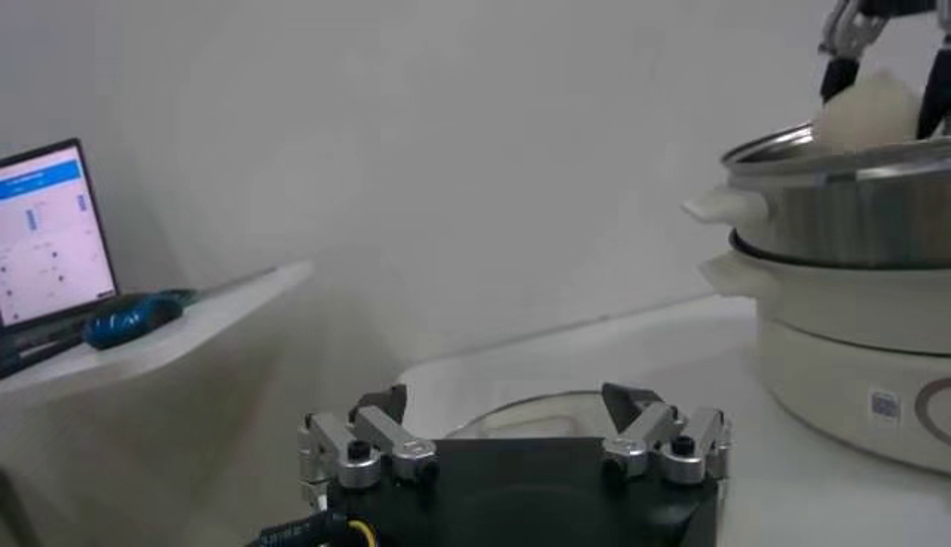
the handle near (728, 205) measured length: 6 centimetres
